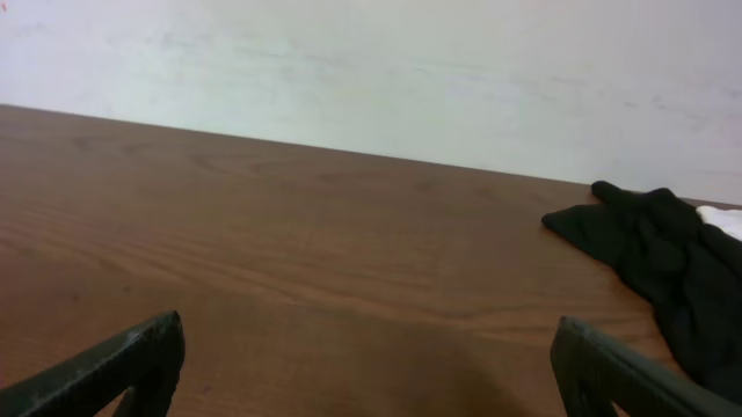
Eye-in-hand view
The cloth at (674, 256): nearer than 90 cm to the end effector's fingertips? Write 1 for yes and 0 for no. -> 1
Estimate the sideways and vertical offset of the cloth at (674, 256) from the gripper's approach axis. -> 31.2 cm right / 13.3 cm down
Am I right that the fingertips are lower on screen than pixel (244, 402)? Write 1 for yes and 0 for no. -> 0
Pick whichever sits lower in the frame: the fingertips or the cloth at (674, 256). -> the fingertips
